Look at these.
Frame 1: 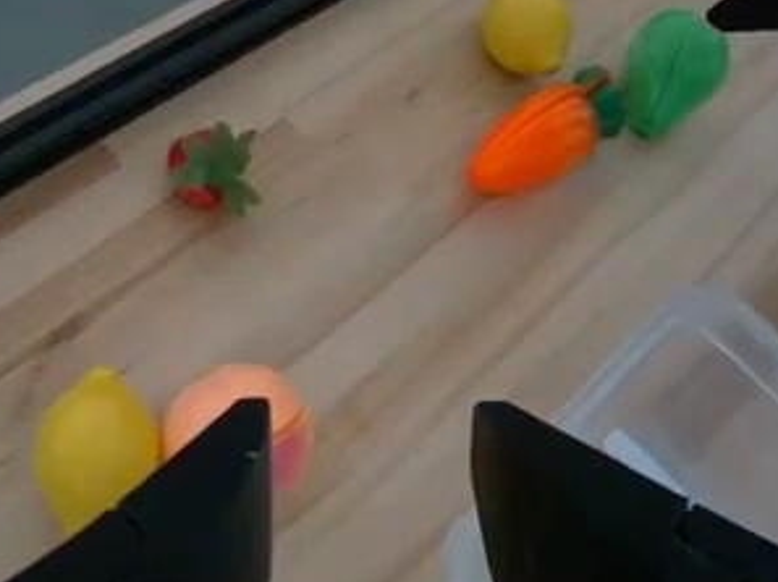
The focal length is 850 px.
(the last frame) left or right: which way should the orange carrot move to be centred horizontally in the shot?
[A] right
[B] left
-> [B]
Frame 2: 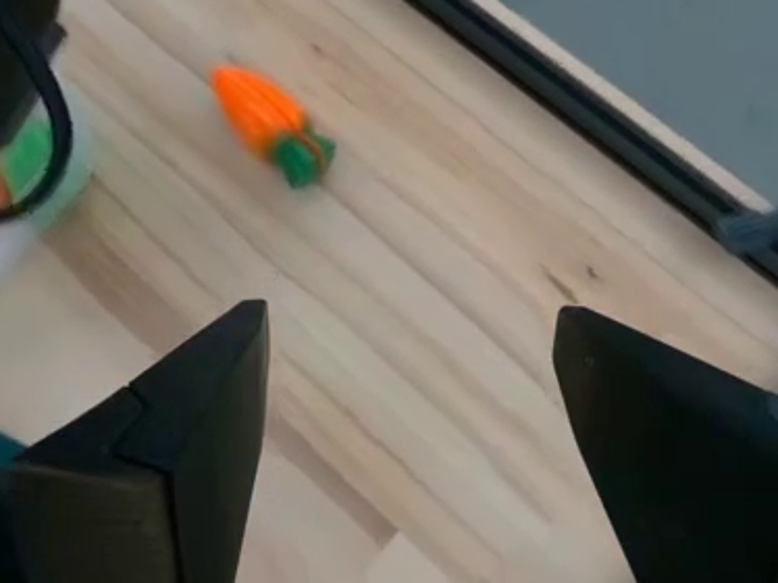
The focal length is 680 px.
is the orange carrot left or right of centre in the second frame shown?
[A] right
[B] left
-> [B]
